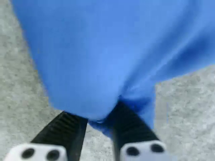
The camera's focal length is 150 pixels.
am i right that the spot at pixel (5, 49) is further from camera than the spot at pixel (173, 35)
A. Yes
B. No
A
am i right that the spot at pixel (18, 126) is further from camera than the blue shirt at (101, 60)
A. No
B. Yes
B
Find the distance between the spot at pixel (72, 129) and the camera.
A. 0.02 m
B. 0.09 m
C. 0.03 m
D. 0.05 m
B
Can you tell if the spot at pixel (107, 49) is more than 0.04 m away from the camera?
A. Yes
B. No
A
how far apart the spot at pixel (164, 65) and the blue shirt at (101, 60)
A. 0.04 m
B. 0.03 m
A
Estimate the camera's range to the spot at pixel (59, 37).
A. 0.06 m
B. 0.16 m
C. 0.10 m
C
